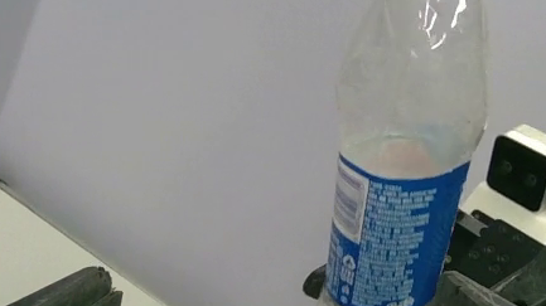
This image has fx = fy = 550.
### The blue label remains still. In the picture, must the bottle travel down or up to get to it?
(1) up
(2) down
(2)

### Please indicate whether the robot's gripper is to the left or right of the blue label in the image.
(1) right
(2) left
(2)

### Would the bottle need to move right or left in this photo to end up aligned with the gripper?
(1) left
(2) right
(1)

